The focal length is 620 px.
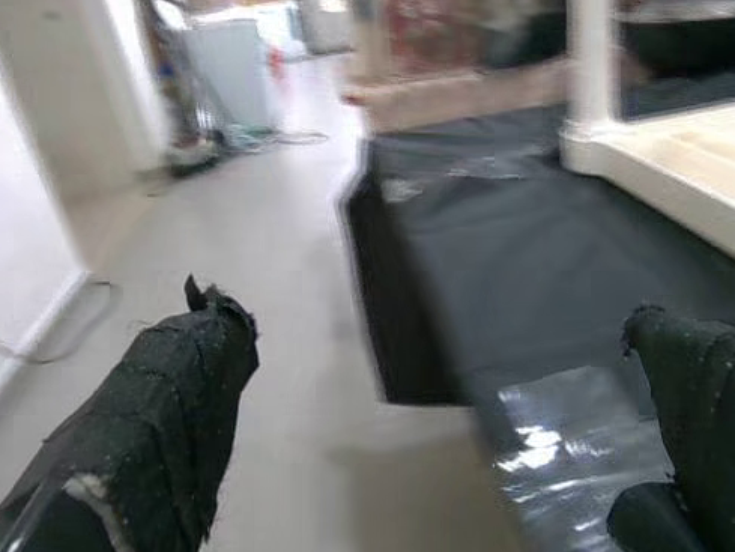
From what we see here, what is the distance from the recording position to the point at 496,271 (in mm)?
457

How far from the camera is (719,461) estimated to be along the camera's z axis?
0.254 feet

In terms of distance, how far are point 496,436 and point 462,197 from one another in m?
0.330

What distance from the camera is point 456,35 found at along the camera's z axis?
3.805 ft

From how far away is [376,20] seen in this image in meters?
1.149

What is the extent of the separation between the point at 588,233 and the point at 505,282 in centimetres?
9.6

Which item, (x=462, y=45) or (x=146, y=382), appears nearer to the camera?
(x=146, y=382)

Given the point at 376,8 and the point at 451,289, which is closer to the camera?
the point at 451,289

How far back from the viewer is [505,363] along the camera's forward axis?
358 mm

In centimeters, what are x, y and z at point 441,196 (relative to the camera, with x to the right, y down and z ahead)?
(7.4, -8.0, 61.1)

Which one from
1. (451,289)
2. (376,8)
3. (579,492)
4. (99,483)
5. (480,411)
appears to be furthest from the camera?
(376,8)

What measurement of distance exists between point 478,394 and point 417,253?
0.633 feet

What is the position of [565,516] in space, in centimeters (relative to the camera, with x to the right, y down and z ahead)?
(8.4, 10.2, 26.0)

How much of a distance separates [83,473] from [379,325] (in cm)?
97.7

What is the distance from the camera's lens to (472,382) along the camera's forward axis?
0.350m

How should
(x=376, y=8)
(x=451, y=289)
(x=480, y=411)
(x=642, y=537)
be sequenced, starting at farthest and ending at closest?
(x=376, y=8) > (x=451, y=289) > (x=480, y=411) > (x=642, y=537)

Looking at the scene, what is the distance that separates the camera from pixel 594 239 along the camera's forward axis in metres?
0.474

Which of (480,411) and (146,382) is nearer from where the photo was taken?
(146,382)

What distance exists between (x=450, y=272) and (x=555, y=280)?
8.0 centimetres

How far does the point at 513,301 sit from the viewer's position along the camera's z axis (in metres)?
0.417

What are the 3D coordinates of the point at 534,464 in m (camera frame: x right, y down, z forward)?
(0.079, 0.089, 0.289)

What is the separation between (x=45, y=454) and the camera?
2.59 inches

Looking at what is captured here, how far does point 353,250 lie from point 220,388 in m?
0.875
